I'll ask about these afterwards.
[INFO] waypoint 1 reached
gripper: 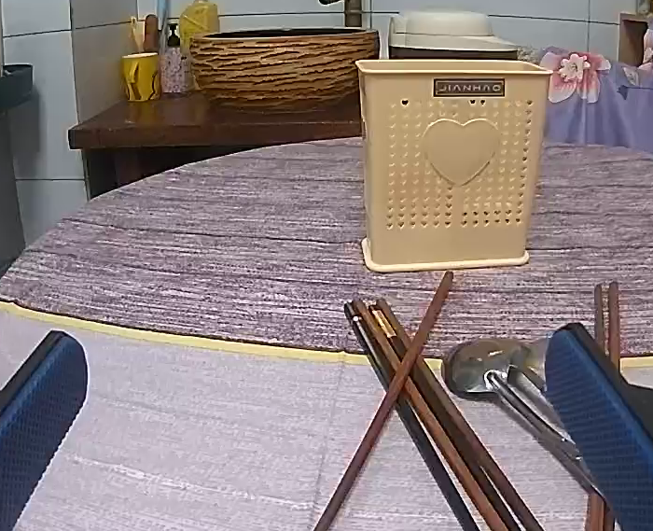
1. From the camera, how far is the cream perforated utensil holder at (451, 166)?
That's 406 millimetres.
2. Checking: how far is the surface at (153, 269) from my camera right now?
It's about 451 millimetres away.
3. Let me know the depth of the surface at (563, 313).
It's 378 millimetres away.
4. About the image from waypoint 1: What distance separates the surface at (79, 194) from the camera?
About 1080 millimetres.
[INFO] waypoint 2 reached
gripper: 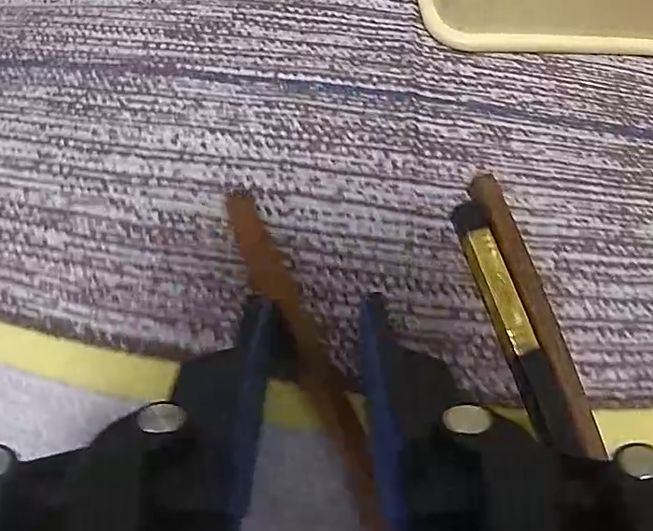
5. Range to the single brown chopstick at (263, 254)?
I'd say 141 millimetres.
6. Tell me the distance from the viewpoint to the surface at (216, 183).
I'd estimate 148 millimetres.
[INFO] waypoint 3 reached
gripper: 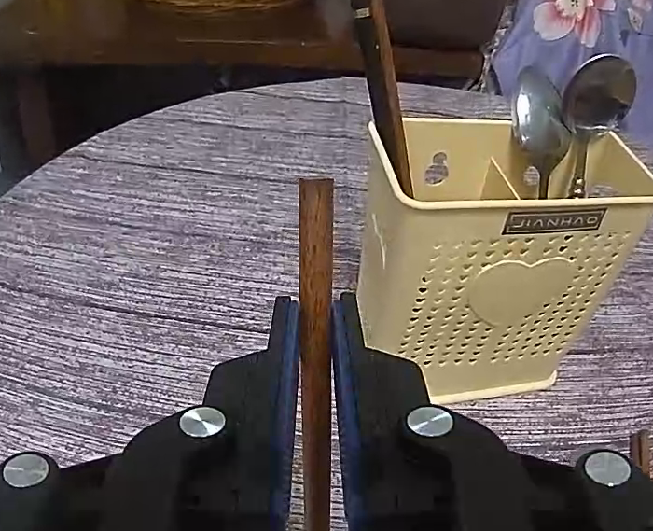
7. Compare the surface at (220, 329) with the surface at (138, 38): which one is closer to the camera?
The surface at (220, 329) is the nearer one.
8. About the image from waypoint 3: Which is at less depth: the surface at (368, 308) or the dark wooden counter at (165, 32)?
The surface at (368, 308) sits closer.
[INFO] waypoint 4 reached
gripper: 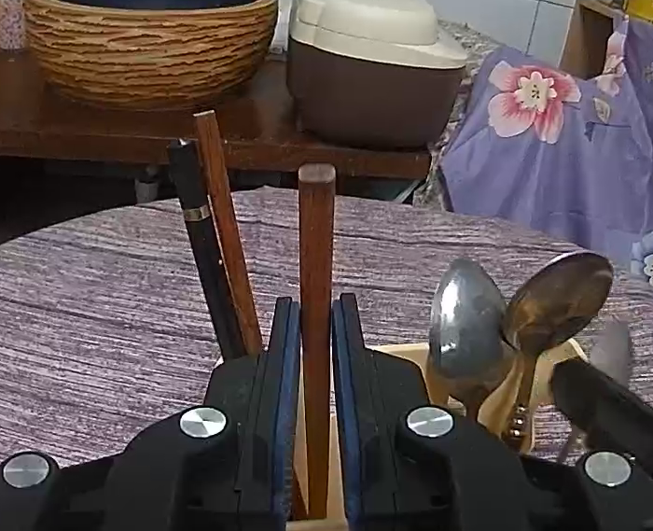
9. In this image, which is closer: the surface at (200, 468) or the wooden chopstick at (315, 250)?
The surface at (200, 468).
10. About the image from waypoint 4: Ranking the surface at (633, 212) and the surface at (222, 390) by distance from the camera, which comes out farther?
The more distant is the surface at (633, 212).
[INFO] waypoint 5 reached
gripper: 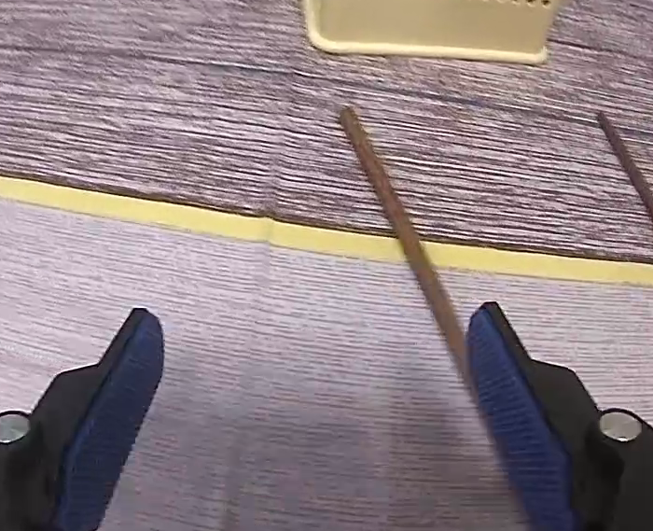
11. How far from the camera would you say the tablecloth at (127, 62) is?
Depth: 245 millimetres.
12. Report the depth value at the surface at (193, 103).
Maybe 234 millimetres.
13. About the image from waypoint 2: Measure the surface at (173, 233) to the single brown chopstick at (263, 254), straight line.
It's about 24 millimetres.
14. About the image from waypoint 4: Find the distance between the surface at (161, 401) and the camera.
It's about 355 millimetres away.
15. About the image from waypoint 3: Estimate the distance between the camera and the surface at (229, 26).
759 millimetres from the camera.
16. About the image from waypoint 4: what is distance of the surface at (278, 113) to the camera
I'd say 765 millimetres.
